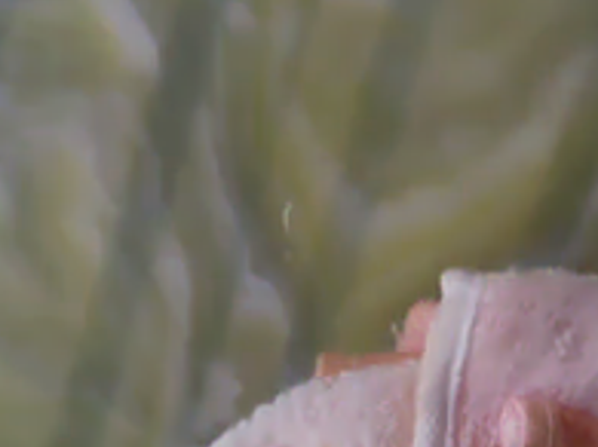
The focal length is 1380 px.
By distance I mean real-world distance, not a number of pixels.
the spot at [378, 442]–the spot at [265, 26] distance:
11.1 centimetres.
point-to-point distance the spot at [41, 326]–the spot at [320, 160]:
6.7 centimetres.
the spot at [581, 347] depth:
19.5 centimetres.
